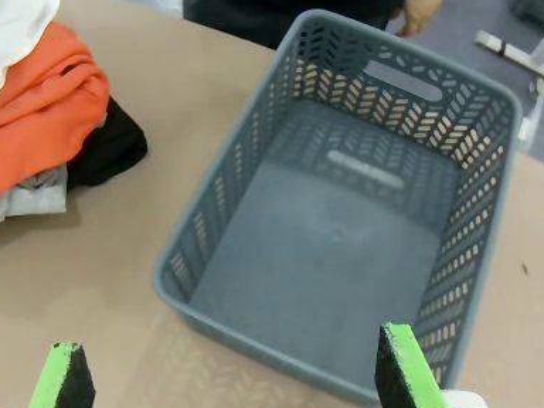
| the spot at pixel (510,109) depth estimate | 17.2 in. |
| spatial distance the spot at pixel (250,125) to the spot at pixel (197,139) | 5.1 in. |
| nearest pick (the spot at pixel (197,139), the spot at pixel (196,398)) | The spot at pixel (196,398). |
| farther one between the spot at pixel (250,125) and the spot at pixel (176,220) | The spot at pixel (176,220). |
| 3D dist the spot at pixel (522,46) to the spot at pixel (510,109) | 68.5 in. |
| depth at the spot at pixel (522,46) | 73.8 in. |
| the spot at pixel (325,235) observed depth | 19.5 in. |
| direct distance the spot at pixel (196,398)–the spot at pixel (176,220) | 6.7 in. |
